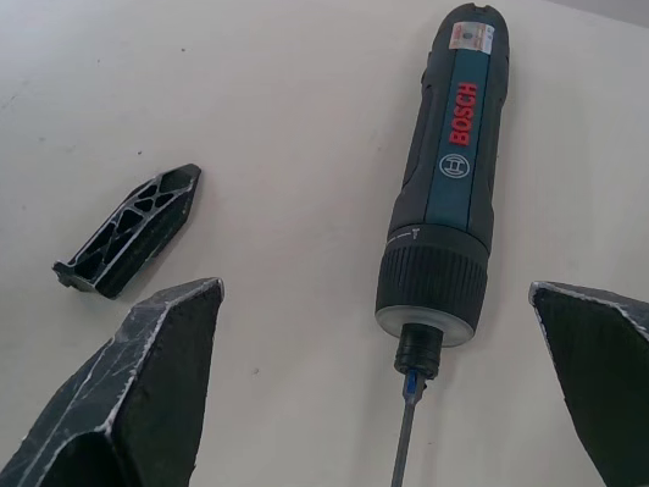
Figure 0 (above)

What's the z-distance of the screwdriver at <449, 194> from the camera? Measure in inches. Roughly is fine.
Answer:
7 in
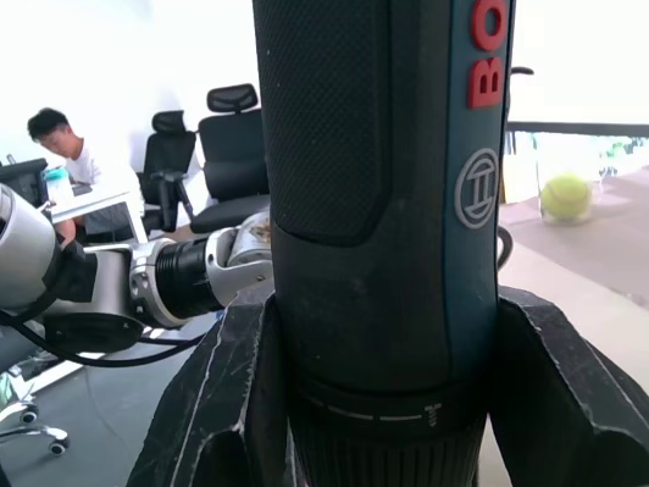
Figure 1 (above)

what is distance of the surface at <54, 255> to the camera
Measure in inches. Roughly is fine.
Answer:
13 in
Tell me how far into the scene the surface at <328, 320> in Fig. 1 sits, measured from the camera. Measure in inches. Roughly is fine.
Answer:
3 in
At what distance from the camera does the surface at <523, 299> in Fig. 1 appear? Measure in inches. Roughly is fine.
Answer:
3 in
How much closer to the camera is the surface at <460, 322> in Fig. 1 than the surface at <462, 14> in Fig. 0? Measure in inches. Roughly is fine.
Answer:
6 in
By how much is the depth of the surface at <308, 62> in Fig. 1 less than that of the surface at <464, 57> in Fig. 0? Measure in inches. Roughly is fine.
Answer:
6 in
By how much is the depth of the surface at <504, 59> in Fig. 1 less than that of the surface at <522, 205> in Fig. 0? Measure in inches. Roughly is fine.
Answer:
5 in
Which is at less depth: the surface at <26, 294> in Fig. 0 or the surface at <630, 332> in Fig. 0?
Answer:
the surface at <630, 332> in Fig. 0
